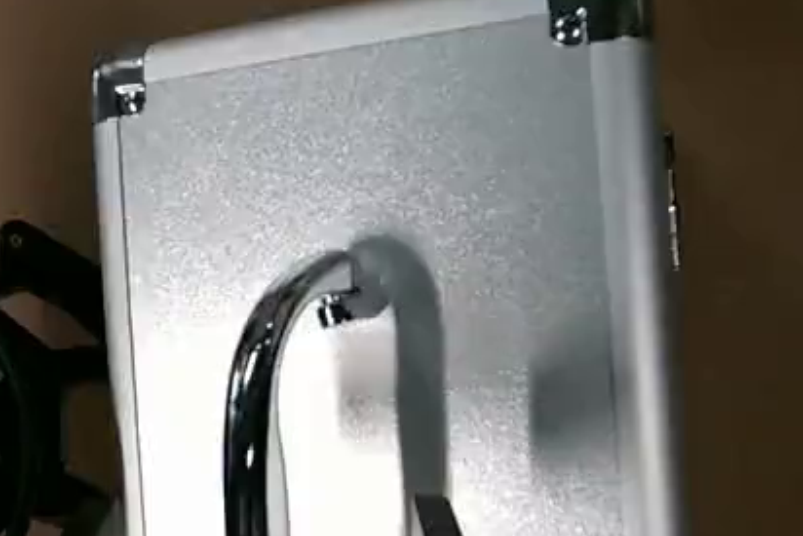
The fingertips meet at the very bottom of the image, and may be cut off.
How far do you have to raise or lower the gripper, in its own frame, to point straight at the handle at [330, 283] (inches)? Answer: 2 up
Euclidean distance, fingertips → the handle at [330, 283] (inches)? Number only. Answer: 2
